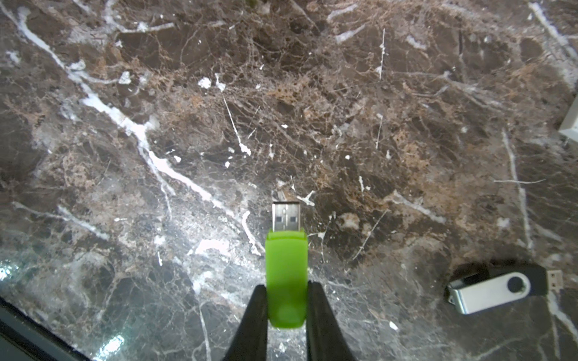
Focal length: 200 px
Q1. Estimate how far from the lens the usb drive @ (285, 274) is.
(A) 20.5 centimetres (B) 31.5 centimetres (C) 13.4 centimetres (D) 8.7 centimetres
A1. (D)

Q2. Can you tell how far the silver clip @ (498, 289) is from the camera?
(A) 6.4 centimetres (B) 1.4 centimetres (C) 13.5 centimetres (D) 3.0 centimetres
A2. (C)

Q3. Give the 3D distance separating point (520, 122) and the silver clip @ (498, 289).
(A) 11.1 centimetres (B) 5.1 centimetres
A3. (A)

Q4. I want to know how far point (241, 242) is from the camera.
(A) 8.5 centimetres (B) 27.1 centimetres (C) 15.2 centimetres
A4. (C)

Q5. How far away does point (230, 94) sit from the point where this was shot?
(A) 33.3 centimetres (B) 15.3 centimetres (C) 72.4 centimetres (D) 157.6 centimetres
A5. (B)

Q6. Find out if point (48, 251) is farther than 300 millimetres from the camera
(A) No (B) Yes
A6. (A)

